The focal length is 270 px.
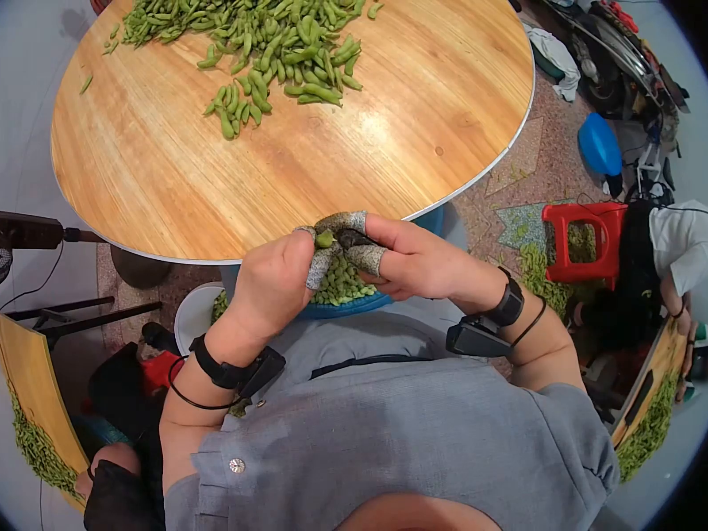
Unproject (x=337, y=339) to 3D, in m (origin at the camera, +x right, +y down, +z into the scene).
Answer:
(-0.019, 0.092, 0.328)

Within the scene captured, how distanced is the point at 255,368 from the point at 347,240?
180 mm

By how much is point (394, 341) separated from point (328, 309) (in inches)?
6.89

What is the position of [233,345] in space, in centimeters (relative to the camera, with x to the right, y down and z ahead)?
(-11.4, 7.8, 23.4)

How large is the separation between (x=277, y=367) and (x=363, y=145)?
0.289 m

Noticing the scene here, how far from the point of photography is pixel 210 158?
11.55 inches

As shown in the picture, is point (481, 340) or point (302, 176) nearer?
point (481, 340)

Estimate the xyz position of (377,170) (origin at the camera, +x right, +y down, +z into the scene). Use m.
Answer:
(0.030, -0.114, 0.314)

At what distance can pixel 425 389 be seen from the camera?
0.628 feet

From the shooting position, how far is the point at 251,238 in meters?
0.304

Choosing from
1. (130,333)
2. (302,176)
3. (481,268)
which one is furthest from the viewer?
(130,333)

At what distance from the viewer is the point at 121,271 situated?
38.62 inches

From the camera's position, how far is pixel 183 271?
1019 mm

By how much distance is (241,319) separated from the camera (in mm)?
236

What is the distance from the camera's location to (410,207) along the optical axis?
32.0cm

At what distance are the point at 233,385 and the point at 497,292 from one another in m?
0.288

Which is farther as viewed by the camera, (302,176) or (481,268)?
(302,176)

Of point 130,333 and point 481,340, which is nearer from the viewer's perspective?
point 481,340

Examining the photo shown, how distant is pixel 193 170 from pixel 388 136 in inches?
10.05

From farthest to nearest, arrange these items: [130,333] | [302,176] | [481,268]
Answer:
[130,333] → [302,176] → [481,268]

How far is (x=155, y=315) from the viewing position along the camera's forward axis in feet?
3.324

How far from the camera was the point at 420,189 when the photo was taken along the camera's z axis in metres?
0.319

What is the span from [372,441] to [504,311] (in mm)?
171
